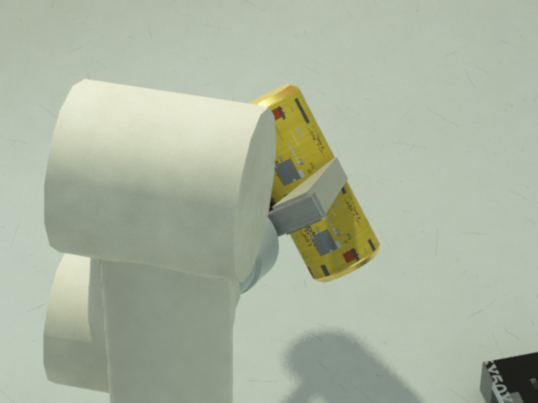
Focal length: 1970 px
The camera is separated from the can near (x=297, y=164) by 1.4 m.
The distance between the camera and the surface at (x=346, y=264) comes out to 1.4 m.
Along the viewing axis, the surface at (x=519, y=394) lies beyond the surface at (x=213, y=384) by 0.4 m.
